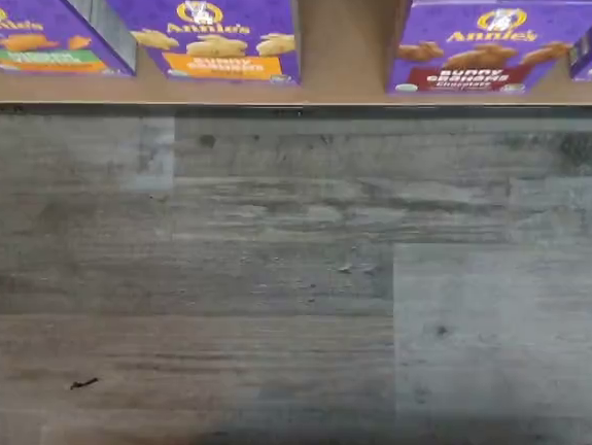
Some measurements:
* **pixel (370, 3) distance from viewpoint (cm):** 64.3
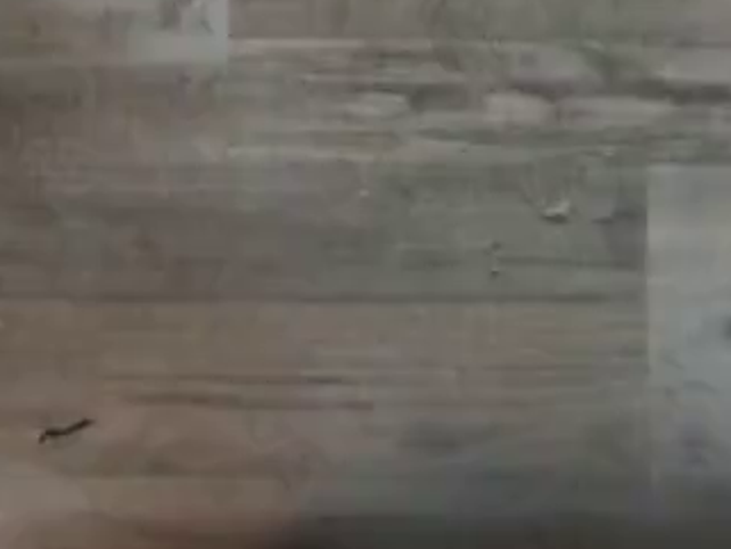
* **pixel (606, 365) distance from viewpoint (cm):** 79.4
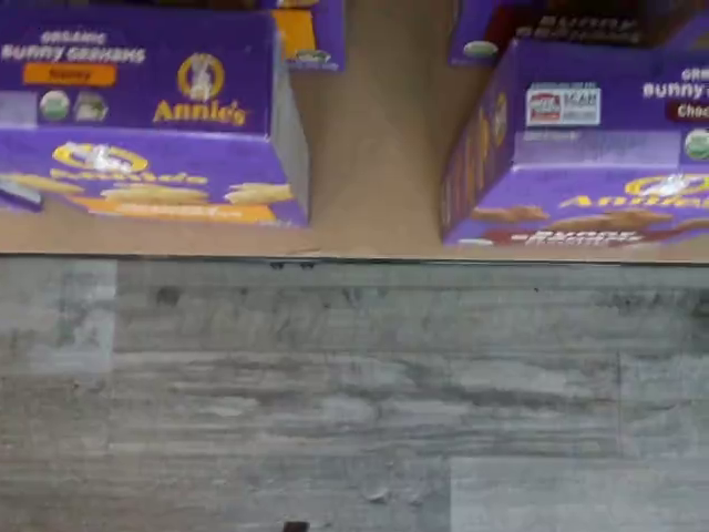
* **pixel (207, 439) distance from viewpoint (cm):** 48.8
